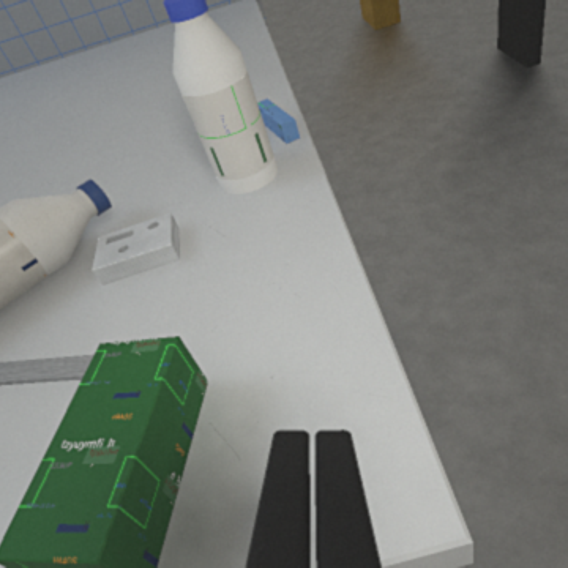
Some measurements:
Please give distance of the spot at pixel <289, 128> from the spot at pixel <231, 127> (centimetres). 10 centimetres.
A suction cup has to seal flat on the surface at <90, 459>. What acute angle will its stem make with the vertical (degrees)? 0 degrees.
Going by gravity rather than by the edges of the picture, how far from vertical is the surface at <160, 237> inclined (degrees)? 89 degrees.
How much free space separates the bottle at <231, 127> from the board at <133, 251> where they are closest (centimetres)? 6 centimetres.
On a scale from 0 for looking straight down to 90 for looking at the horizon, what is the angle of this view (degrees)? 49 degrees.
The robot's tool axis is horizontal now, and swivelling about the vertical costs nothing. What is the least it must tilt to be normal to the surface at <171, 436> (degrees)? 0 degrees.
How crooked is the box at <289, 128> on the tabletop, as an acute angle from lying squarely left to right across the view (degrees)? 66 degrees.
